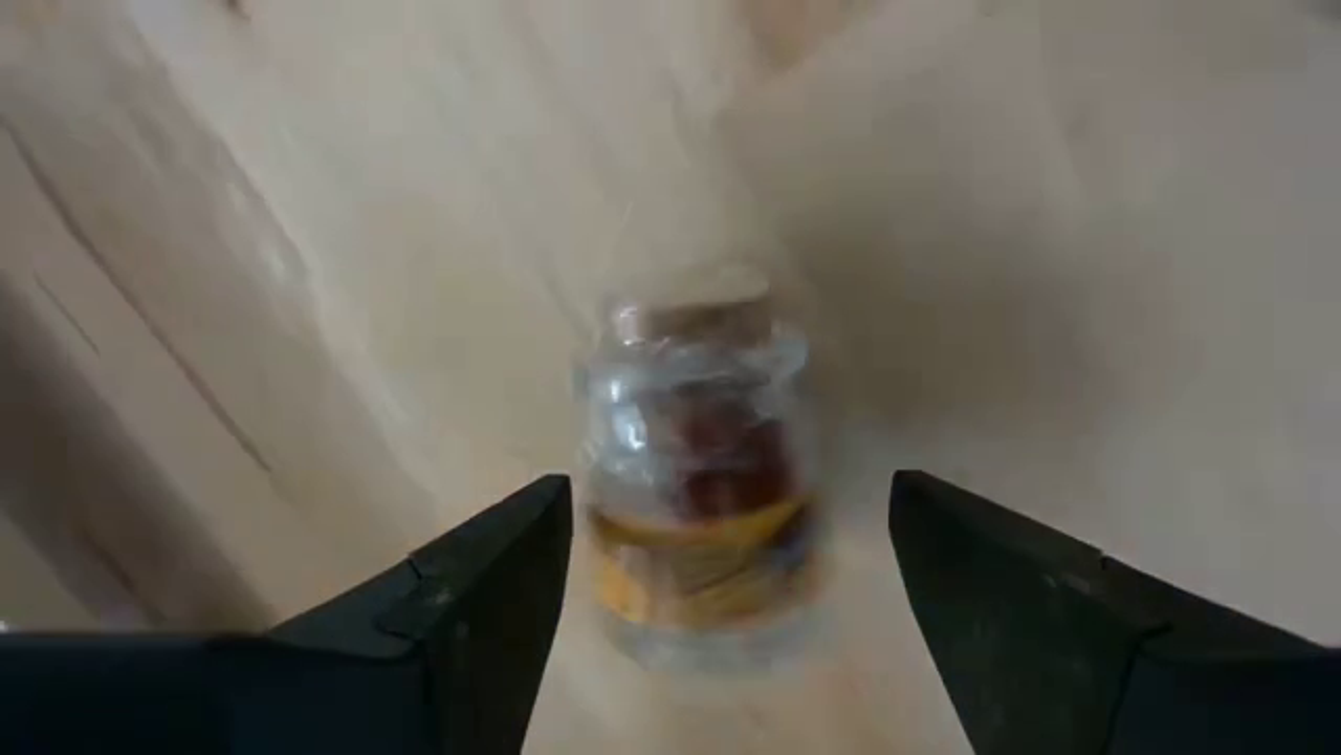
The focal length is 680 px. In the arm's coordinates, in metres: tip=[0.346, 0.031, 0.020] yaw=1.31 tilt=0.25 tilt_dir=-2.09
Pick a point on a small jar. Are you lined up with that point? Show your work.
Small jar: pixel (700, 470)
Where the gripper would land: (741, 493)
Offset right in the image ~ -0.006 m
Offset up in the image ~ 0.004 m
Image right, in the arm's axes = (cos(yaw), sin(yaw)) = (cos(1.31), sin(1.31)) = (0.258, 0.966)
Image up, in the arm's axes = (-sin(yaw), cos(yaw)) = (-0.966, 0.258)
Move = offset right * image right + offset up * image up = -0.006 * (0.258, 0.966) + 0.004 * (-0.966, 0.258) = (-0.005, -0.005) m
New position = tip + move = (0.346, 0.031) + (-0.005, -0.005) = (0.341, 0.026) m
Length of the move = sqrt((-0.005)**2 + (-0.005)**2) = 0.007 m
Lined up (within 0.02 m)? 0.007 < 0.02, so yes
